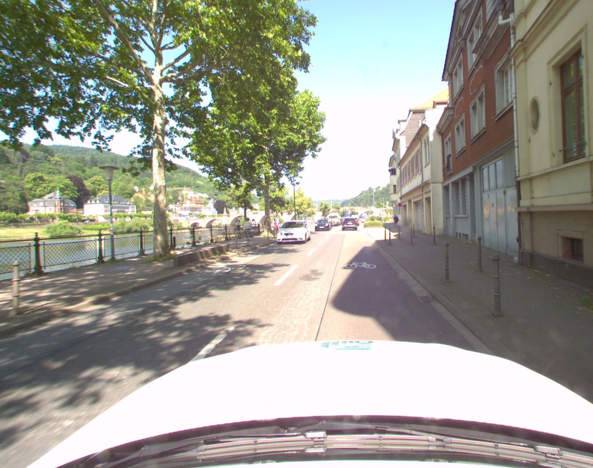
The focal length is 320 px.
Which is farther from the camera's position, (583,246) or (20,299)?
(20,299)

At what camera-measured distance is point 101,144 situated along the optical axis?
53.6 ft

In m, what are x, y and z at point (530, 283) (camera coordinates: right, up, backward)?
(4.56, -0.96, -5.78)

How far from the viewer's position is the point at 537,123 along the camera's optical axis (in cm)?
681

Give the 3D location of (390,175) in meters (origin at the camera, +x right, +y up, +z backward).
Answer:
(15.08, 9.10, -49.08)

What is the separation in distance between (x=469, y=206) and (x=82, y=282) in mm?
15069

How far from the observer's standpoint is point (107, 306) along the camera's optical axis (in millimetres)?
6876

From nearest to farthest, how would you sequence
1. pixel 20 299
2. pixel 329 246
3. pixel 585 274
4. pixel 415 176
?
pixel 585 274
pixel 20 299
pixel 329 246
pixel 415 176

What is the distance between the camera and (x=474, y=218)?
14.1 meters

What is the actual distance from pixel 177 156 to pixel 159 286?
10.3 metres

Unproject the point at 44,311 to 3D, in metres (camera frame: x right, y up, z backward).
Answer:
(-4.23, -1.29, -6.36)

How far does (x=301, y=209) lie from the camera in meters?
63.5

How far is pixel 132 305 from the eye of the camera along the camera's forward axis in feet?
22.1

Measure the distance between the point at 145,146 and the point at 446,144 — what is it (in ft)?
58.3

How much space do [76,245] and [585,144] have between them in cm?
1511

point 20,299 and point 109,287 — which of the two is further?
point 109,287

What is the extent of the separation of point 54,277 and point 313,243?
11.5 m

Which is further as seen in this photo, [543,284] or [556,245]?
[556,245]

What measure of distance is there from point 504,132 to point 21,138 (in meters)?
16.6

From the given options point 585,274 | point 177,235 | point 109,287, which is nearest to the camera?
point 585,274

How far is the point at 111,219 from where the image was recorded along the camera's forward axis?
1375cm

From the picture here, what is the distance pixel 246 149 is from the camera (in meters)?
25.1

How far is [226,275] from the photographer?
9.36m
